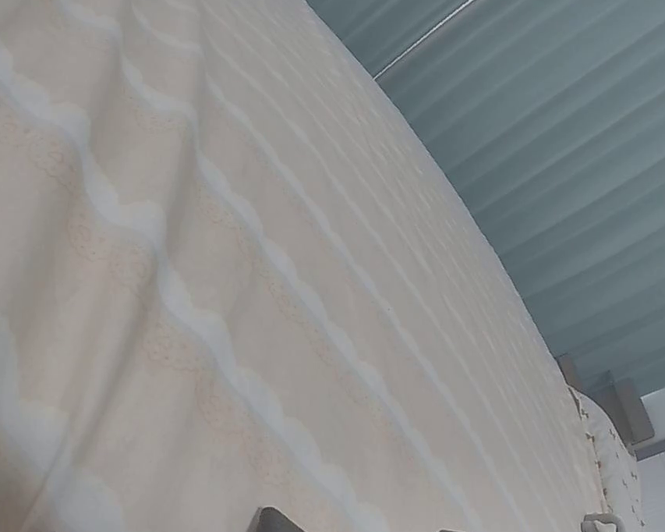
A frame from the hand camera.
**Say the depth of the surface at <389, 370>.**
Approx. 24.9cm

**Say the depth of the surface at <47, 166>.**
Approx. 11.8cm

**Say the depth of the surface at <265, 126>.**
Approx. 29.1cm

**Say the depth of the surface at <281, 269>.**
Approx. 20.8cm

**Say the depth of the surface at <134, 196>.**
Approx. 14.5cm

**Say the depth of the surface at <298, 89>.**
Approx. 42.4cm

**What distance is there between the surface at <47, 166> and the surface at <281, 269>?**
Approx. 12.1cm

